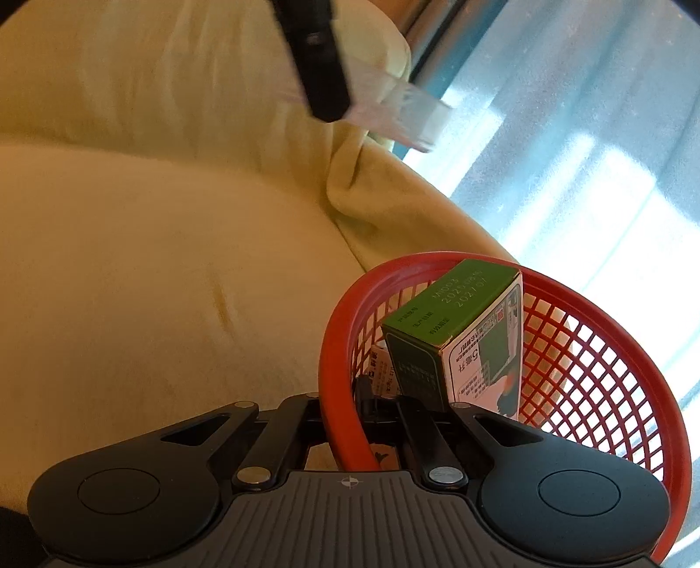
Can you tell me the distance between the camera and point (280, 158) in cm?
54.0

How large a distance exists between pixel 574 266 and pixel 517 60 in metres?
0.410

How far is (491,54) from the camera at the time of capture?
47.8cm

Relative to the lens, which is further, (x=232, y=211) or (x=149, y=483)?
(x=232, y=211)

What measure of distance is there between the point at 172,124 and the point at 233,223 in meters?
0.234

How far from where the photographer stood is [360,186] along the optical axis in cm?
54.8

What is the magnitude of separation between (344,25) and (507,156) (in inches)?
14.39

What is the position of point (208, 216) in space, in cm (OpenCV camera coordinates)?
(-19.8, -11.4, 40.6)

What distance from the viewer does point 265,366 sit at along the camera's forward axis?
290mm

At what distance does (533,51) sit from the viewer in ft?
1.348

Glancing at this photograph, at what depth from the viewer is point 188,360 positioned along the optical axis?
24.7 centimetres

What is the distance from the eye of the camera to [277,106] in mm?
482

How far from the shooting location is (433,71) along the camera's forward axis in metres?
0.577

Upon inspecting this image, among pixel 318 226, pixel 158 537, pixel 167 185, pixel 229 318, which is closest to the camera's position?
pixel 158 537

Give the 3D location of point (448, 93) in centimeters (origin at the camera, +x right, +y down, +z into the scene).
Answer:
(20.5, -44.1, 57.4)

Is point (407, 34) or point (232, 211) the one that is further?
point (407, 34)

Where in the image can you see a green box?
(458,335)

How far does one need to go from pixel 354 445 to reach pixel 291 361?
9.63 inches
